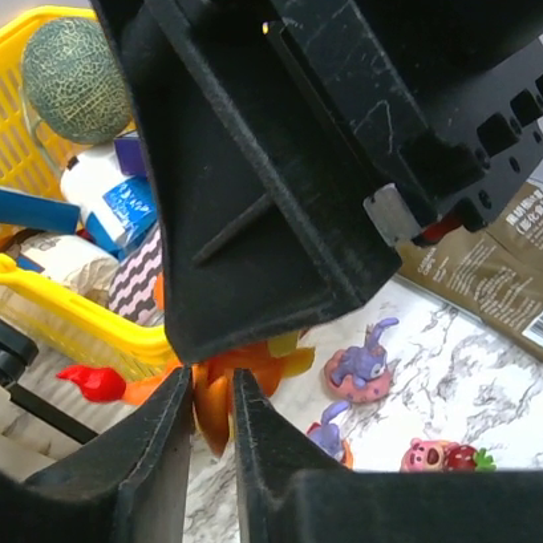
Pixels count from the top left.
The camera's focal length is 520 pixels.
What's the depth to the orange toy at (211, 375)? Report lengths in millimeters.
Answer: 148mm
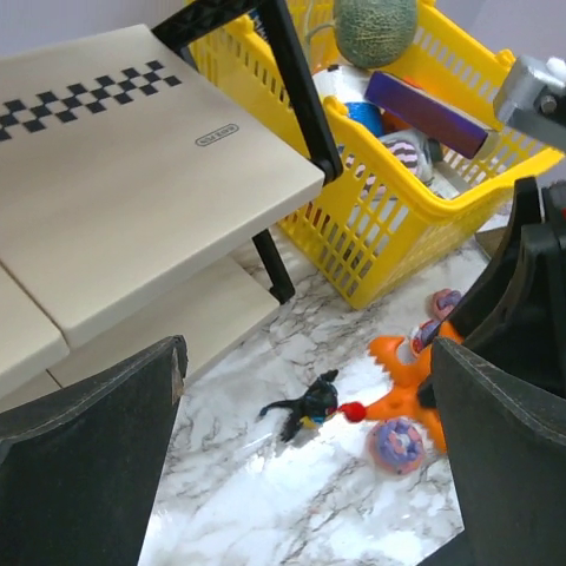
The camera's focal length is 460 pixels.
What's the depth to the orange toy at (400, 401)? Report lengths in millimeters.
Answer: 275mm
